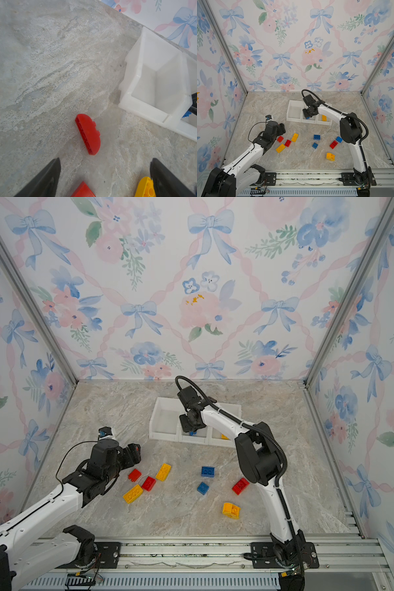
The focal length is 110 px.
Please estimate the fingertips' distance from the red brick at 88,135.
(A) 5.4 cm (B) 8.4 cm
(B) 8.4 cm

